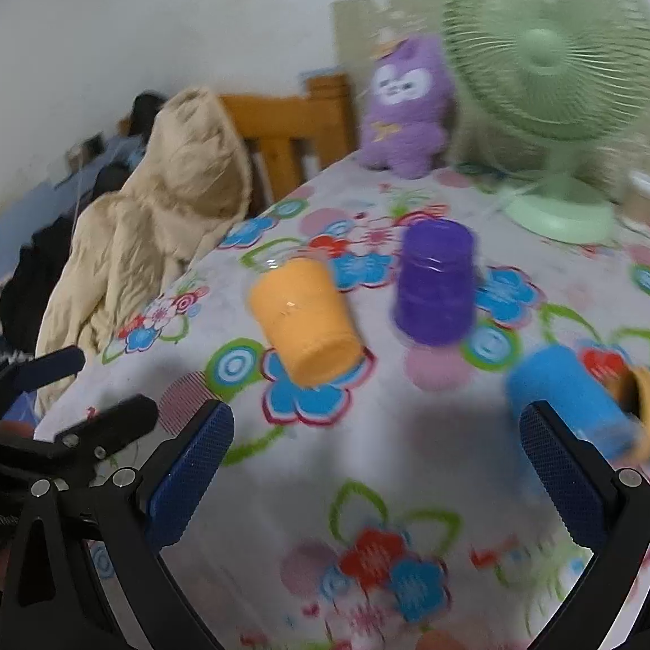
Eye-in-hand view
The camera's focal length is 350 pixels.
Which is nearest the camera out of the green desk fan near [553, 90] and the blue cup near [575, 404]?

the blue cup

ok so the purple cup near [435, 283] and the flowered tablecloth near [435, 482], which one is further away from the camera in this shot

the purple cup

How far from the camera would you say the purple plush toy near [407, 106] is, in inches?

about 16.5 in

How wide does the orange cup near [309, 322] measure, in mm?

about 61 mm

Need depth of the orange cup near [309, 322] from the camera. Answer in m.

about 0.216 m

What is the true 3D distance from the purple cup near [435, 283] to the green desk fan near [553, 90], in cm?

about 20.9 cm

